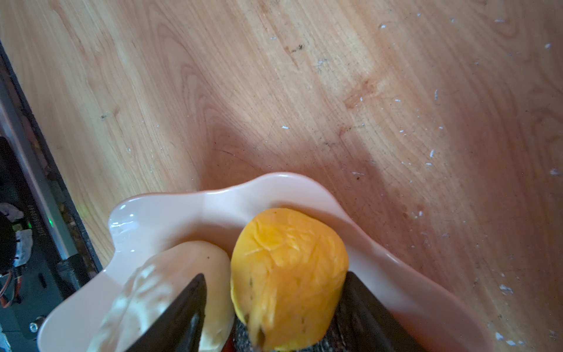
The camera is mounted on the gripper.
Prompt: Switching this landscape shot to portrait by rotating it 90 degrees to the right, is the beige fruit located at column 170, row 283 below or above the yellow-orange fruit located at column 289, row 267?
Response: above

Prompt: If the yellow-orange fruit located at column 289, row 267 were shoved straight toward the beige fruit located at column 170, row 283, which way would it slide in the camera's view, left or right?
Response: left

